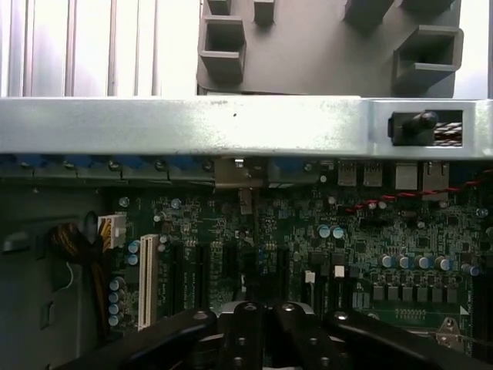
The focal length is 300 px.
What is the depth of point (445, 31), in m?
0.202
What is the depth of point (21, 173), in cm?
13.2
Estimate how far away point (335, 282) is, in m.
0.217
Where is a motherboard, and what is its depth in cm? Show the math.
Position in the image: (267, 246)
Opposite edges: (111, 253), (487, 251)
Span in pixels = √((487 − 111)² + (253 − 251)²) = 376 px
Real span ≈ 28.4 cm
Depth = focal length × real span ÷ span in pixels = 300 × 28.4 ÷ 376 = 22.7 cm
